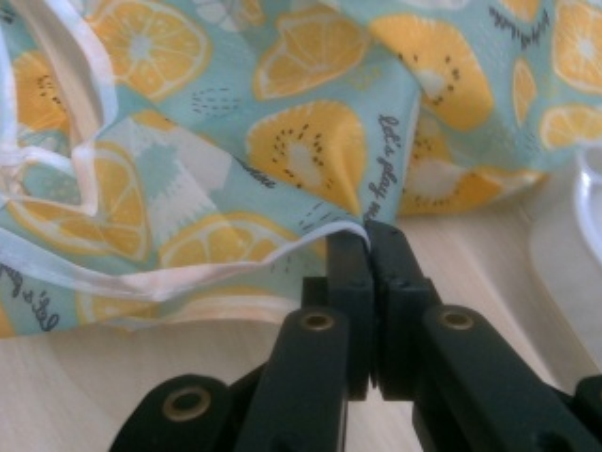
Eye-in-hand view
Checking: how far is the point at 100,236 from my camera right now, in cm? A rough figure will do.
Roughly 12 cm.
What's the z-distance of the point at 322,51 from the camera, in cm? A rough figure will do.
Roughly 14 cm.
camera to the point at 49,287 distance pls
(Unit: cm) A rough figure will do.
Roughly 11 cm.
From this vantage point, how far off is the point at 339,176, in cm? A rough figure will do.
Roughly 11 cm.
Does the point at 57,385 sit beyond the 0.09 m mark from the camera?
Yes.
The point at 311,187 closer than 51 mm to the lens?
No.
